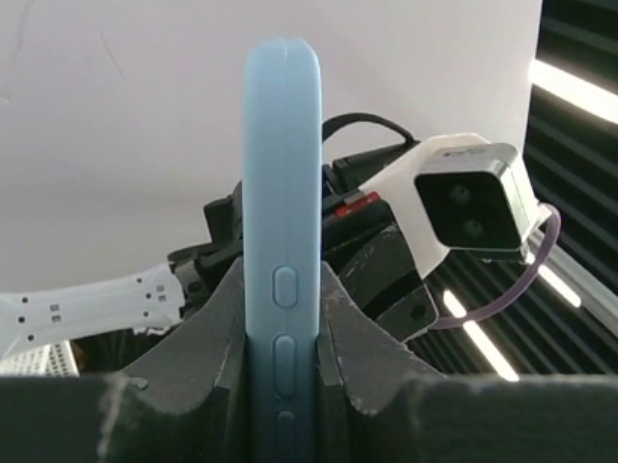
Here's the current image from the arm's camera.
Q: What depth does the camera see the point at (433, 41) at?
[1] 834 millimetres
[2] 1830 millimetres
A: [1] 834 millimetres
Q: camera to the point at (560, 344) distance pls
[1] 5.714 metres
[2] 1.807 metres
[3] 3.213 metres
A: [3] 3.213 metres
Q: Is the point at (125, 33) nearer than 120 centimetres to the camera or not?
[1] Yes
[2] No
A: [1] Yes
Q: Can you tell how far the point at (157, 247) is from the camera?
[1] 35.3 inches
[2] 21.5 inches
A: [1] 35.3 inches
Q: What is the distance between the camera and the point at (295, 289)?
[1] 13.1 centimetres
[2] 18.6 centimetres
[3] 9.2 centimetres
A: [3] 9.2 centimetres
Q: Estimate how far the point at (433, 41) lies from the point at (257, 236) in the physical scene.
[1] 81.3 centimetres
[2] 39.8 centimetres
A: [1] 81.3 centimetres
